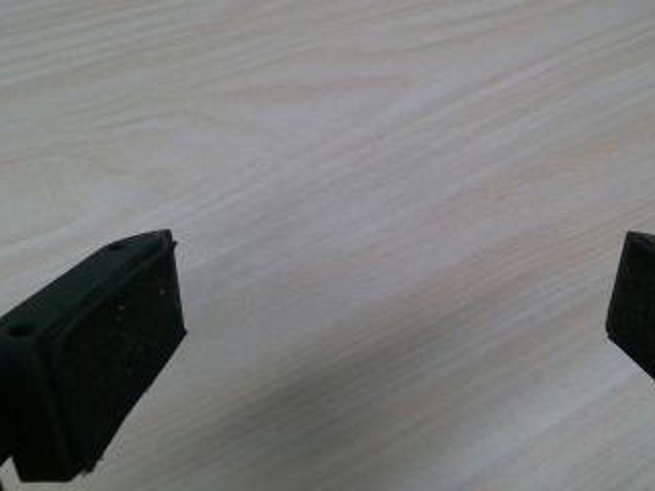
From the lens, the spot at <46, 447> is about 6.5 centimeters away.
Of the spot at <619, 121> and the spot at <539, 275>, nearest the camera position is the spot at <539, 275>.
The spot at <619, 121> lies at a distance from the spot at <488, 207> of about 7.4 centimeters.
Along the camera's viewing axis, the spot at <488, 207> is 15.8 centimeters out.
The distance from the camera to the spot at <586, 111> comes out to 17.4 centimeters.
